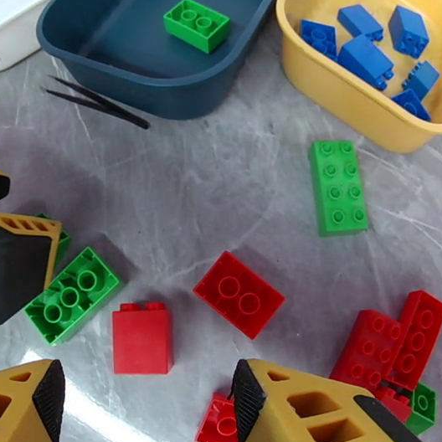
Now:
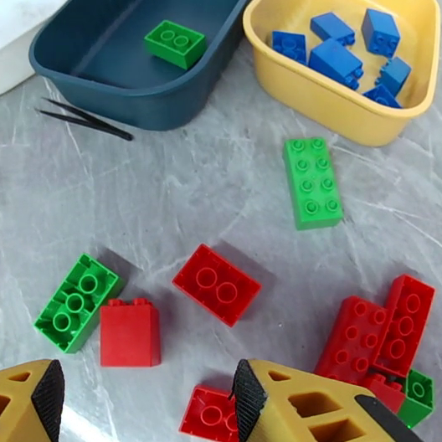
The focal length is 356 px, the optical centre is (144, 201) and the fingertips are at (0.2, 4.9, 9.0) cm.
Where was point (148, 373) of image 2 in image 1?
[163, 380]
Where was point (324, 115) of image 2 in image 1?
[351, 116]
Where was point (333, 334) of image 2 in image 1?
[349, 346]
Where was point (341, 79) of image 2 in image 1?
[372, 80]
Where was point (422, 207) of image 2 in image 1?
[440, 219]
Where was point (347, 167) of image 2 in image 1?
[372, 172]
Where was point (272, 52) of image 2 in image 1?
[306, 46]
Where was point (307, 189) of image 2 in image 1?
[335, 197]
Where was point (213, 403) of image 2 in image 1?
[230, 413]
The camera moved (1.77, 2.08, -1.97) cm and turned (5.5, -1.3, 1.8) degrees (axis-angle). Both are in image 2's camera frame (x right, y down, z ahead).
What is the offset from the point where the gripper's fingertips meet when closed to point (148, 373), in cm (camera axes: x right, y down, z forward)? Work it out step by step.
Match in image 1: (163, 380)
Lens distortion: small
Without the rotation = (163, 380) rotated by (-5.5, 1.3, -1.8) degrees = (179, 425)
Disparity in y = 425 - 373 = 52 px
Pixels from centre = 425 - 201 = 224 px
Depth = (focal length * move down - pixels from centre * move ahead) / disparity = (356 * 2.08 - 224 * (-1.97)) / 52 = (740.48 - (-441.28)) / 52 = 1181.76 / 52 = 22.7 cm
Right of the camera: about 0.3 cm
Down from the camera: about 12.0 cm
Offset = (right, down, depth) - fingertips = (0.3, 12.0, 22.7) - (0.2, 4.9, 9.0) = (0.1, 7.1, 13.7) cm
Between the fingers? no
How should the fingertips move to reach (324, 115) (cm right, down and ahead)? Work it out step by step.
Match in image 1: (351, 116)
Lens distortion: too large to triangulate
Depth: about 23.7 cm
Right of the camera: about 13.7 cm
Down from the camera: about -6.5 cm
Offset = (right, down, depth) - fingertips = (13.7, -6.5, 23.7) - (0.2, 4.9, 9.0) = (13.5, -11.4, 14.7) cm
Between the fingers? no
